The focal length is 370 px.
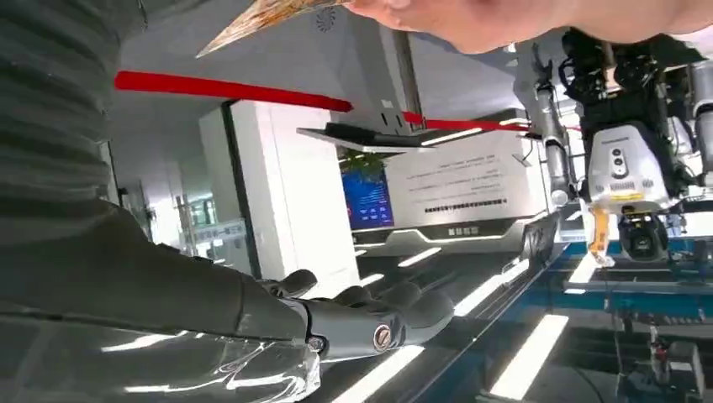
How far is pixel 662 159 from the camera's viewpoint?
150.9 cm

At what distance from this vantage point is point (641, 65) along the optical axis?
4.921 ft

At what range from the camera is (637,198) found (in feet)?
5.089

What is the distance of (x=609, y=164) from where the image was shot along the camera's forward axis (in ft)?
5.228

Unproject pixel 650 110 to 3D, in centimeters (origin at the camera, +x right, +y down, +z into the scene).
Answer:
(124.5, -40.0, 152.6)

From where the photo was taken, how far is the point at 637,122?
1526mm

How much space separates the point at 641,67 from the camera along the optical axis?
1.504m

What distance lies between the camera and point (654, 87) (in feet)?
5.048

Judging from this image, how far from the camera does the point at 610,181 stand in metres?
1.600

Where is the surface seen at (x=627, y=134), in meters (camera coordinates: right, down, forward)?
(1.156, -0.298, 1.537)

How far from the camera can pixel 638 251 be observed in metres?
1.730

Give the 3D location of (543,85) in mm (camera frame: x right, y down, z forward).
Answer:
(945, -605, 1829)
